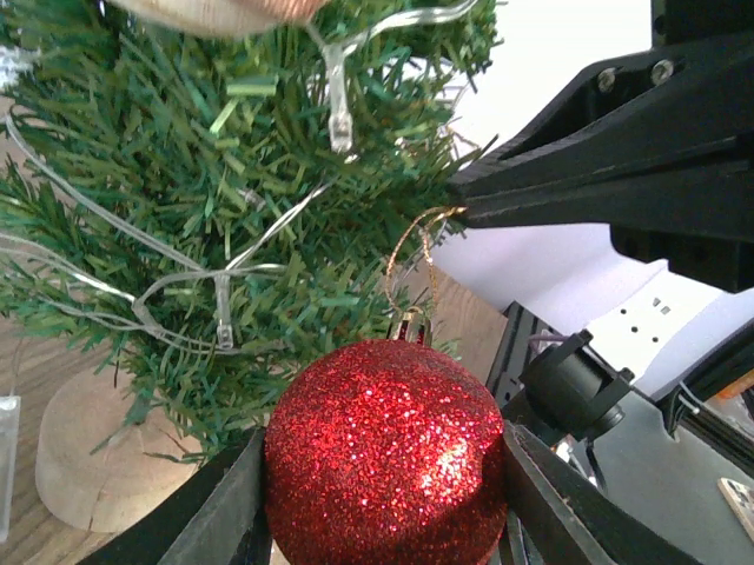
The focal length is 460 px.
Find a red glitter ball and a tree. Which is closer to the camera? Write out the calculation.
Red glitter ball: at (383, 447), depth ≈ 7.2 cm
Tree: at (194, 138), depth ≈ 12.1 cm
Compare the depths: 7.2 < 12.1
Answer: red glitter ball
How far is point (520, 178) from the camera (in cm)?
11.6
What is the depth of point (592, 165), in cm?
11.2
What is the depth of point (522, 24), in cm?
62.1
